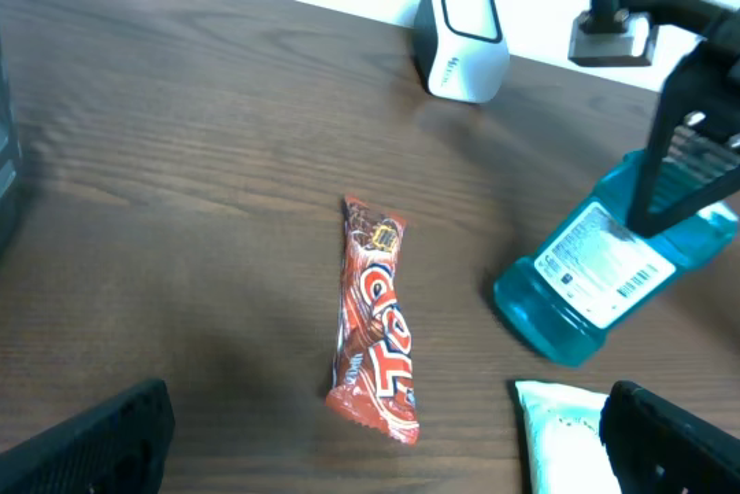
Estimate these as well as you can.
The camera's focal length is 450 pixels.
Distance the end effector must still advance to draw level with the red candy bar located at (x=370, y=397)? Answer in a sentence. Answer: The forward offset of the red candy bar located at (x=370, y=397) from the gripper's fingertips along the tool axis is 10.2 centimeters.
Distance the end effector must still advance to draw level with the bottle located at (x=568, y=290)? Answer in a sentence. Answer: The forward offset of the bottle located at (x=568, y=290) from the gripper's fingertips along the tool axis is 16.6 centimeters.
Give the horizontal offset in the image from the fingertips to the red candy bar located at (x=370, y=397). Answer in a sentence. Answer: To be in line with the red candy bar located at (x=370, y=397), the fingertips should slide 0.7 centimeters to the left.
